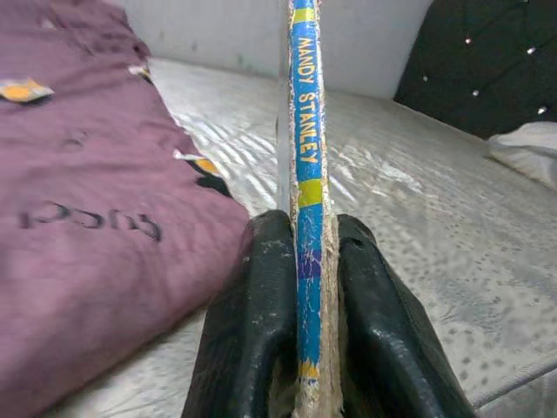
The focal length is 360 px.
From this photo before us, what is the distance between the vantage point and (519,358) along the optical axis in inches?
12.46

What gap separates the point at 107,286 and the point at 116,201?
3.88 inches

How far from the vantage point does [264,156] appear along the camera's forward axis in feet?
2.006

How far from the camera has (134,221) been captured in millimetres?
251

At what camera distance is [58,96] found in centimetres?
54.0

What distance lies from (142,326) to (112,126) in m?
0.361

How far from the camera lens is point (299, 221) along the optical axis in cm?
7.1

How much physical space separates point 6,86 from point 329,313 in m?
0.649

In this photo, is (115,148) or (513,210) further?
(513,210)

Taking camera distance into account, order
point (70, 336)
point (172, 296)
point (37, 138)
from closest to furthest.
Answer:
1. point (70, 336)
2. point (172, 296)
3. point (37, 138)

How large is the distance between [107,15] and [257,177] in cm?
84.2

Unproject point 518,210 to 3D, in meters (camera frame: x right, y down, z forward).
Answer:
(0.473, 0.002, 0.700)

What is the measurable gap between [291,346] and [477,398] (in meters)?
0.284

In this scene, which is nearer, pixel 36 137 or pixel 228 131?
pixel 36 137

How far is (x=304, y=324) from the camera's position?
0.208 ft

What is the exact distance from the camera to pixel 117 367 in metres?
0.211

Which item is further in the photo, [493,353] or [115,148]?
[115,148]

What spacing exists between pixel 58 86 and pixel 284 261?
65.5cm

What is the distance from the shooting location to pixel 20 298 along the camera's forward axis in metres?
0.163

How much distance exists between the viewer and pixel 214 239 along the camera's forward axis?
0.297 meters

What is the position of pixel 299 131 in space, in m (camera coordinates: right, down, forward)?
(0.004, -0.018, 0.080)

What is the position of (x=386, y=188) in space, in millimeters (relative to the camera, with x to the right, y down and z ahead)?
(187, -36, 624)

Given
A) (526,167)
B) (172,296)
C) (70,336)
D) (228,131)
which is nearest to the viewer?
(70,336)
